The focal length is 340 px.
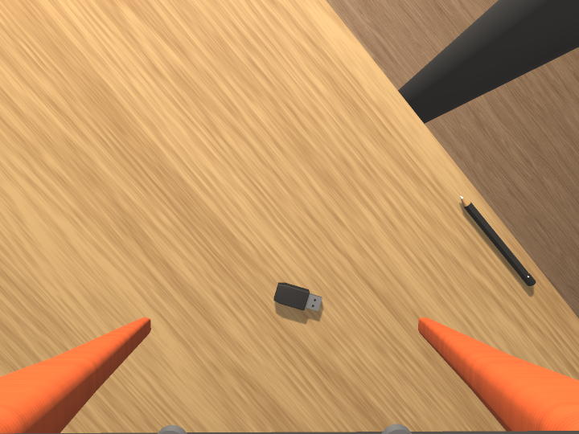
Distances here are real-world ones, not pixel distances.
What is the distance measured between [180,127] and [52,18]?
133 mm

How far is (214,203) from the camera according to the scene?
28.7 centimetres

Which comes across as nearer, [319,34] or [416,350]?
[319,34]

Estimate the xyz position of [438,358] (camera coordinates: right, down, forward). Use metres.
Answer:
(0.132, 0.125, 0.301)

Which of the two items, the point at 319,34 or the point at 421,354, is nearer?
the point at 319,34

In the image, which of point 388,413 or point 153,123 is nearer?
point 153,123

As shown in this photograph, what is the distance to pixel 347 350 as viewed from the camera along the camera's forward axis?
0.30 meters

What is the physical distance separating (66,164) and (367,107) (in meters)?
0.26

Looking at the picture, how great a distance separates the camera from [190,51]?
0.28 m

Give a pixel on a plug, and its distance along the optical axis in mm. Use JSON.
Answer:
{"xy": [297, 296], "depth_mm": 285}

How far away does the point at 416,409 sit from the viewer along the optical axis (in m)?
0.30

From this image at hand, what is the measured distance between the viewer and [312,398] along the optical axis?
0.30 metres

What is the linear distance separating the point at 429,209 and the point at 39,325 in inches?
13.81

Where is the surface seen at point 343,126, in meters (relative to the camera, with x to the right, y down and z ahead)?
(0.046, -0.076, 0.285)

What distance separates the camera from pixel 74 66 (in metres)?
0.28

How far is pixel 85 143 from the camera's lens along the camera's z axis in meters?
0.28

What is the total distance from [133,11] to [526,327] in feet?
1.41

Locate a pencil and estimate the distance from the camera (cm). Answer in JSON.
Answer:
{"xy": [498, 242], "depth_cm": 28.7}

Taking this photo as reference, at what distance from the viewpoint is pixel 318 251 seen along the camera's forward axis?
29.2cm
